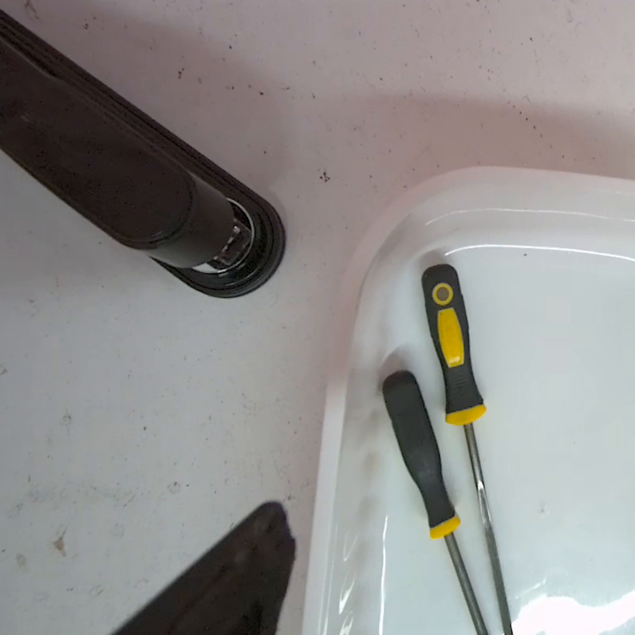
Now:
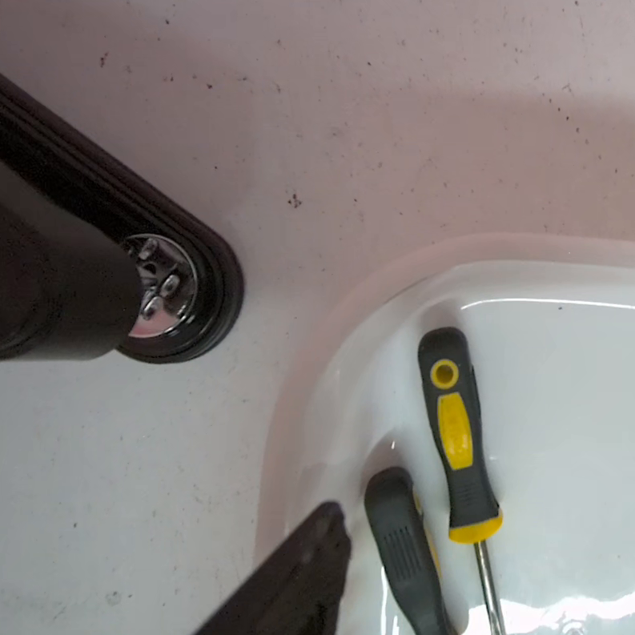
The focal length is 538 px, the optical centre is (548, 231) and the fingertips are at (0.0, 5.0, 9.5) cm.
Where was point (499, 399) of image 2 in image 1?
[481, 323]
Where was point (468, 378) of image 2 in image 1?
[460, 300]
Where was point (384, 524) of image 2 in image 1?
[399, 405]
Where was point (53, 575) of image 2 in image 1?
[125, 469]
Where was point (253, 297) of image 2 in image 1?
[292, 248]
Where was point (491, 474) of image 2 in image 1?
[476, 376]
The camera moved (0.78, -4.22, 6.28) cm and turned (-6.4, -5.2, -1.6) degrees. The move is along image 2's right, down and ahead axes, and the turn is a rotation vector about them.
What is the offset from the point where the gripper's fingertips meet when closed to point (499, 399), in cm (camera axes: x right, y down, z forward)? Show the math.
Same point in image 1: (481, 323)
Lens distortion: small
With the camera's turn undone = (481, 323) rotated by (6.4, 5.2, 1.6) degrees = (529, 260)
Disparity in y = 260 - 399 = -139 px
Pixels from centre = 260 - 231 = 29 px
Depth = (focal length * move down - pixels from centre * move ahead) / disparity = (538 * (-4.22) - 29 * 6.28) / (-139) = (-2270.36 - 182.12) / (-139) = -2452.48 / (-139) = 17.6 cm
Right of the camera ≈ -1.6 cm
Down from the camera ≈ 5.2 cm
Offset = (right, down, depth) - fingertips = (-1.6, 5.2, 17.6) - (0.0, 5.0, 9.5) = (-1.6, 0.2, 8.1) cm
If I closed now, would that point be between the fingertips? no
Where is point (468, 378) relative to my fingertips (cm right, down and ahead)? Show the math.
Same point in image 1: (460, 300)
Lens distortion: small
With the camera's turn undone = (460, 300) rotated by (6.4, 5.2, 1.6) degrees = (509, 237)
Disparity in y = 237 - 378 = -141 px
Pixels from centre = 237 - 231 = 6 px
Depth = (focal length * move down - pixels from centre * move ahead) / disparity = (538 * (-4.22) - 6 * 6.28) / (-141) = (-2270.36 - 37.68) / (-141) = -2308.04 / (-141) = 16.4 cm
Right of the camera ≈ -2.4 cm
Down from the camera ≈ 4.2 cm
Offset = (right, down, depth) - fingertips = (-2.4, 4.2, 16.4) - (0.0, 5.0, 9.5) = (-2.4, -0.8, 6.9) cm
If I closed now, would that point be between the fingertips? no
